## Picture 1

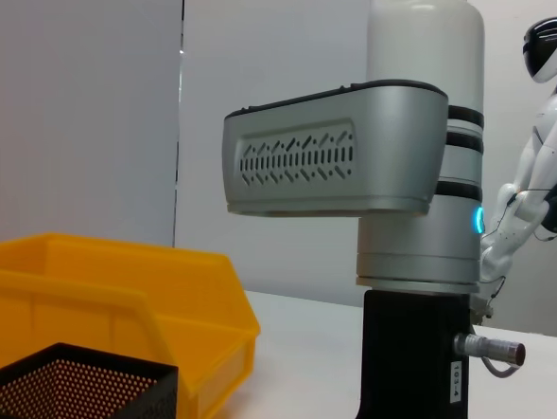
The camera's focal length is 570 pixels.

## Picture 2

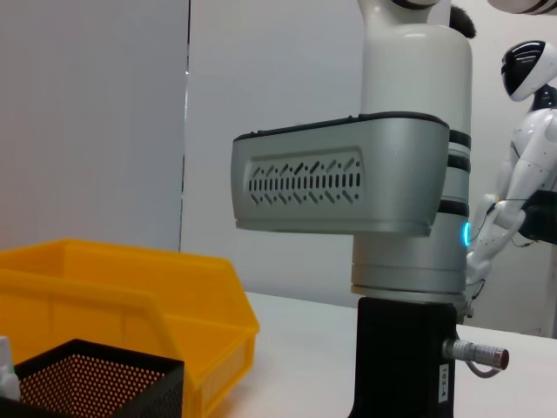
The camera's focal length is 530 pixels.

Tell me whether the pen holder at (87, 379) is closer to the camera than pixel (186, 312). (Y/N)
Y

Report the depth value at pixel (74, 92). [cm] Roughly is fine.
61 centimetres

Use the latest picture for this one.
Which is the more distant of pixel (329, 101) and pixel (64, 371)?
pixel (329, 101)

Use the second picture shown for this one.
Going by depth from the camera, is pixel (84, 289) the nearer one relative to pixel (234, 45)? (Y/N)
Y

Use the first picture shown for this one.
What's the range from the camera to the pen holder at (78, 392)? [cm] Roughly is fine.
30 centimetres

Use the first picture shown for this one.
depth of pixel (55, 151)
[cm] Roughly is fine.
62 centimetres

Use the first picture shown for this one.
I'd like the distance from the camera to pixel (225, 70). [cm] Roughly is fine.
84 centimetres

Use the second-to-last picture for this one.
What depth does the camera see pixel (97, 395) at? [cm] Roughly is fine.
30 centimetres

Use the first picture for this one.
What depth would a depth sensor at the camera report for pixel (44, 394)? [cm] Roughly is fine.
29 centimetres

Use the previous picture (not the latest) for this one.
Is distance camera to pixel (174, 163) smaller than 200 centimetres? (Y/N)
Y

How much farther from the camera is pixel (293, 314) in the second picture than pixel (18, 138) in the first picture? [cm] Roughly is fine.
17 centimetres

